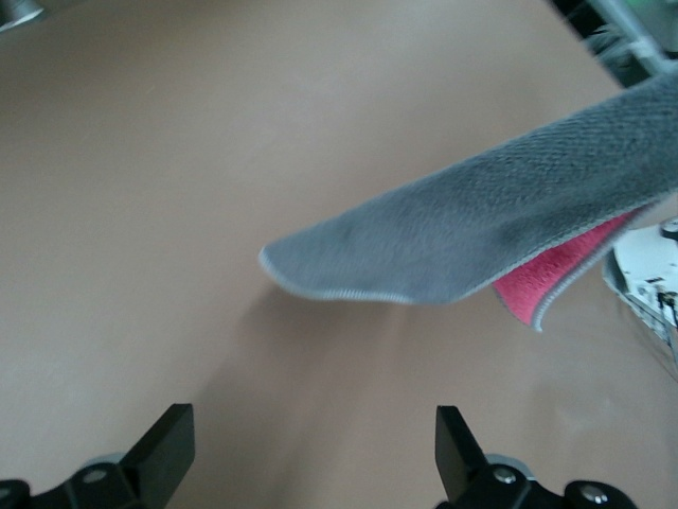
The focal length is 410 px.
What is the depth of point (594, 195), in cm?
22.0
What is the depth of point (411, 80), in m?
0.632
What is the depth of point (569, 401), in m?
0.539
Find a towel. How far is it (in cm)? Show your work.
Pixel: (431, 241)
Edge pixels: (465, 160), (512, 270)
Size in pixels = sqrt((512 - 465)**2 + (270 - 160)**2) = 120 px
Real size ~ 7.1 cm
Depth = focal length * real size / size in pixels = 410 * 7.1 / 120 = 24.3 cm
